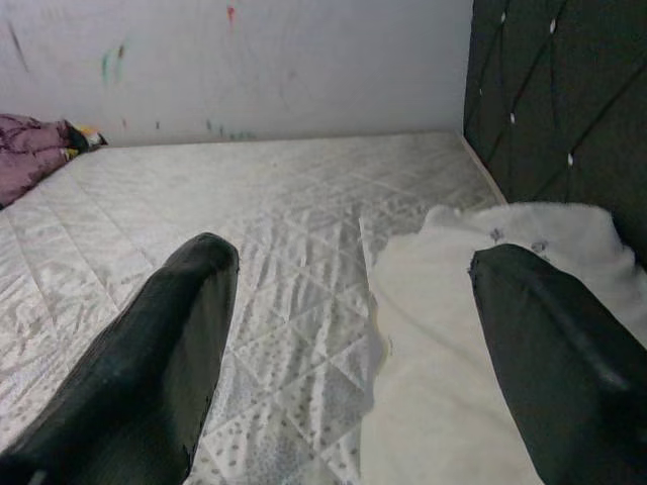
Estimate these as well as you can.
Question: Which is nearer to the camera, would you say: pixel [344, 190] or pixel [177, 16]?
Answer: Pixel [344, 190]

Question: How far off is pixel [277, 335] from whoever took this picture?
Answer: 628 mm

Question: From where this photo was taken, how far away is the pale wall at [253, 60]?
Answer: 1293 mm

Question: Depth ordering question: pixel [455, 456] in front of pixel [490, 41] relative to the camera?
Answer: Yes

